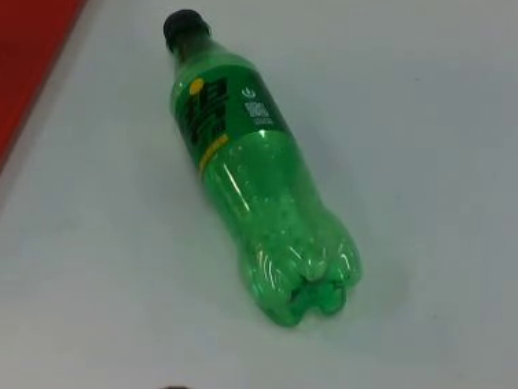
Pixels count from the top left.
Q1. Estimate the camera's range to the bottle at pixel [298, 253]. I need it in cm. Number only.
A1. 43.7

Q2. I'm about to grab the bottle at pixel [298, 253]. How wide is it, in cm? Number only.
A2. 5.7

